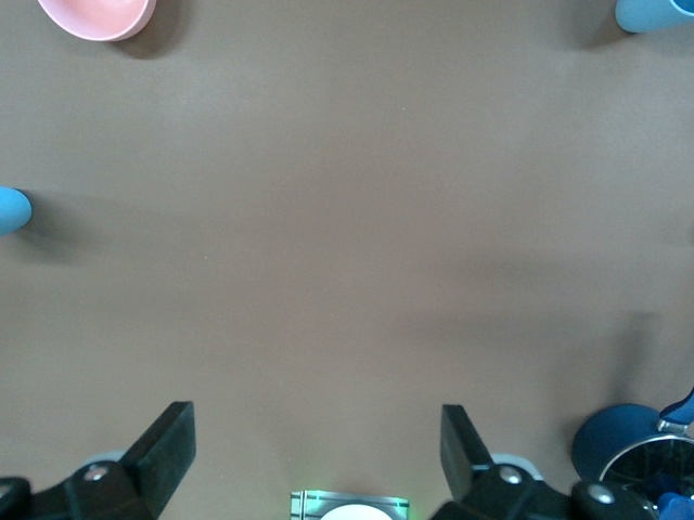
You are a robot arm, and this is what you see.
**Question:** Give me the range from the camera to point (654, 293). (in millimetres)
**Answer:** I'd estimate 586 millimetres.

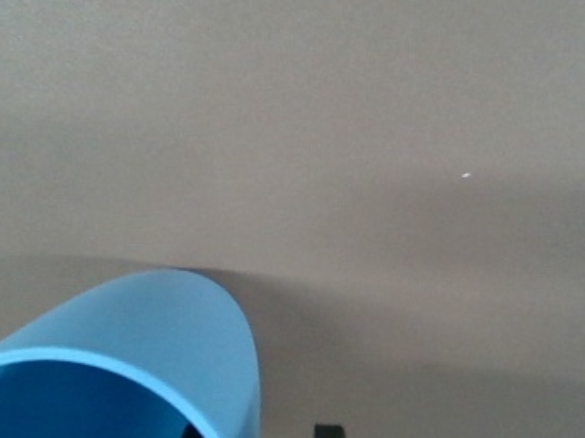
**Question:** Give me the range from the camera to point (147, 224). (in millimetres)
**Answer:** I'd estimate 237 millimetres.

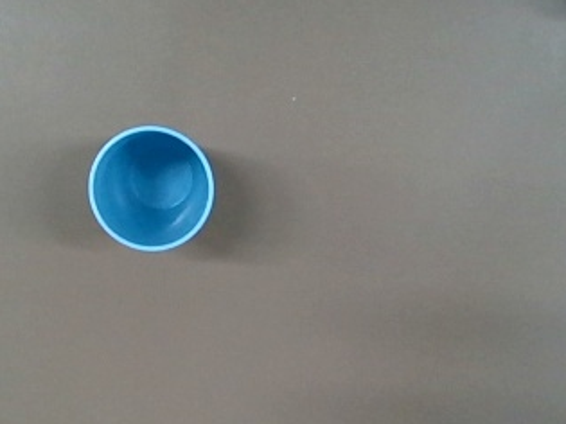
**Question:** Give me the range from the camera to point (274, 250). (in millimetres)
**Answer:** I'd estimate 555 millimetres.

